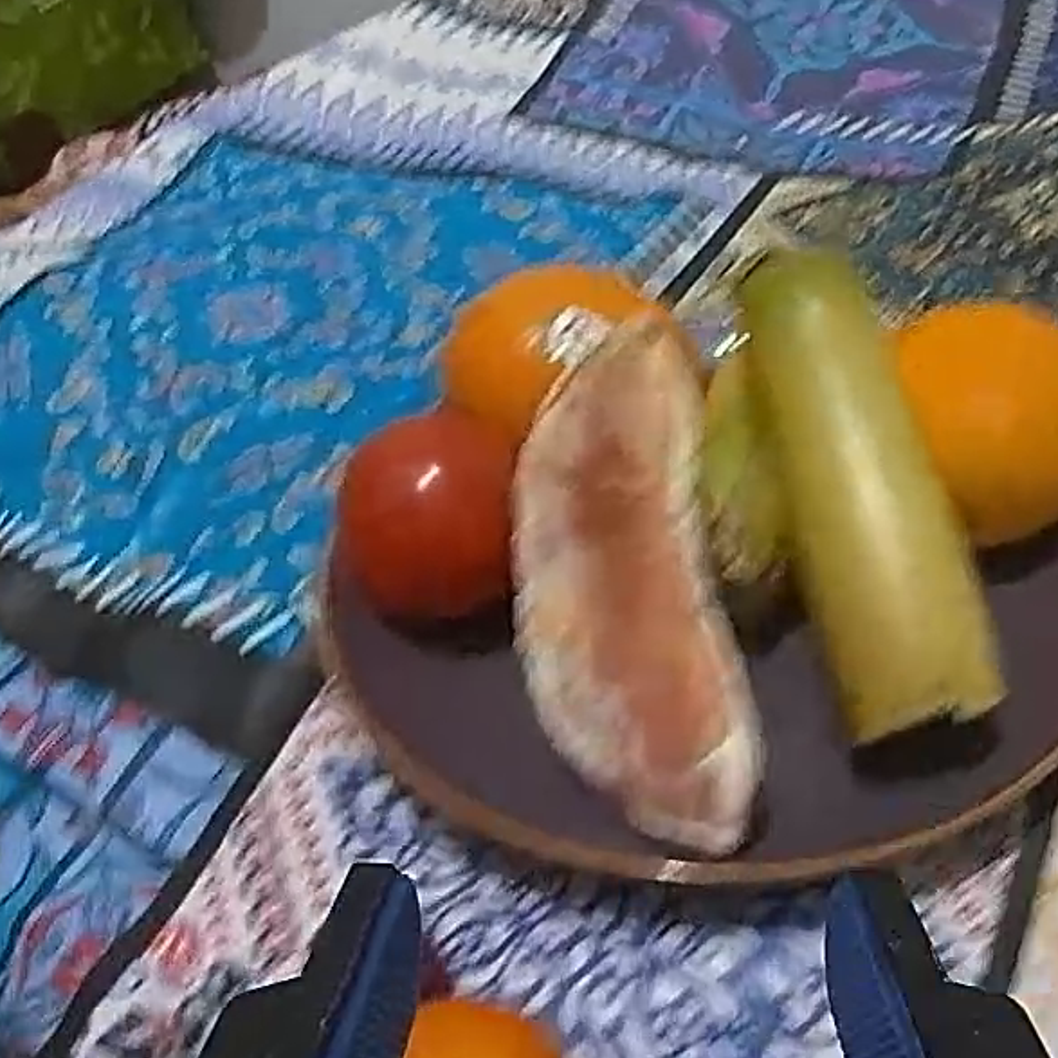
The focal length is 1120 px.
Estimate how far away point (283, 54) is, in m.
1.496
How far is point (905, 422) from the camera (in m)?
0.221
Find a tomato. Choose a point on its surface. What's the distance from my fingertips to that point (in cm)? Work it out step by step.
Where the fingertips would meet: at (624, 938), depth ≈ 12.9 cm
Tomato: at (422, 498), depth ≈ 24.0 cm
Ahead = object depth - fingertip depth = 24.0 - 12.9 = 11.1 cm
Right of the fingertips ≈ -4.3 cm
Down from the fingertips ≈ -6.5 cm
Total distance = √(ahead² + right² + down²) = √(11.1² + (-4.3)² + (-6.5)²) = 13.6 cm
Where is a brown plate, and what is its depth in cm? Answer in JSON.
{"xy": [442, 700], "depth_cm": 24.7}
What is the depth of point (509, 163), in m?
0.449
